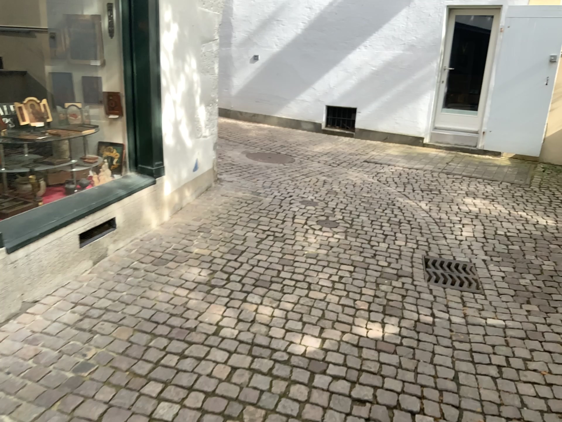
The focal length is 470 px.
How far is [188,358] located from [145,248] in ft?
4.57

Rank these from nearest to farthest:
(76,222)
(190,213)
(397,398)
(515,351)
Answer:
(397,398) → (515,351) → (76,222) → (190,213)

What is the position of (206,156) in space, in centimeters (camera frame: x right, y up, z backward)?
(-74, 58, -500)

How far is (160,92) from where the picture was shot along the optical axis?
3.75 metres

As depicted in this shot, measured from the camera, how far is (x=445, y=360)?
8.00 feet

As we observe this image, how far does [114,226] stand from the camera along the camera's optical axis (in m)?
3.27

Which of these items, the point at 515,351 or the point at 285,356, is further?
the point at 515,351

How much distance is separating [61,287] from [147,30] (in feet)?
6.45

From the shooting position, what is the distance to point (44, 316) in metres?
2.48

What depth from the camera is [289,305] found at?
2855 mm

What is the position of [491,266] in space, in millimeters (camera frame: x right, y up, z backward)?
(1698, -431, -3715)

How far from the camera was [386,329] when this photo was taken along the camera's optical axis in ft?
8.81

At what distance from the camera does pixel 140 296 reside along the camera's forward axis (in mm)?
2789

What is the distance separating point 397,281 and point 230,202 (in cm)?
198

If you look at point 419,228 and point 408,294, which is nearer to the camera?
point 408,294

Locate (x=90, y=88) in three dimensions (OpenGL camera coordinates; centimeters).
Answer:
(-145, 96, -365)

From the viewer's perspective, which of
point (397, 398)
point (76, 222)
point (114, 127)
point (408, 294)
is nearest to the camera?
point (397, 398)

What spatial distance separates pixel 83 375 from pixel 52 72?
8.46 ft

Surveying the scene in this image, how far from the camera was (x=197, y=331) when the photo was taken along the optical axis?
2490 mm

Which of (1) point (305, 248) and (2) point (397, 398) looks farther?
(1) point (305, 248)

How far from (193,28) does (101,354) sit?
3.05 metres

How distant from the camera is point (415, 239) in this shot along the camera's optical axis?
417cm

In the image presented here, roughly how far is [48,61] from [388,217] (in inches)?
130
